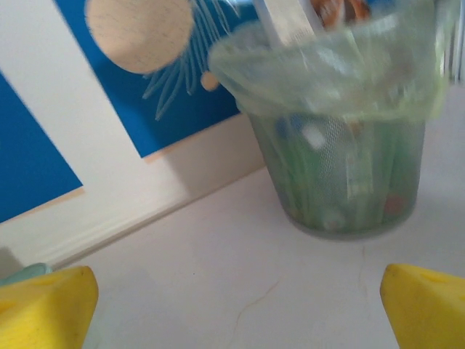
> How far does the arm still need to advance before the fingertips are even with the bin at (341, 145)? [cm]
About 22.8 cm.
> To grab the bin at (341, 145), do I steer left or right?
That's right.
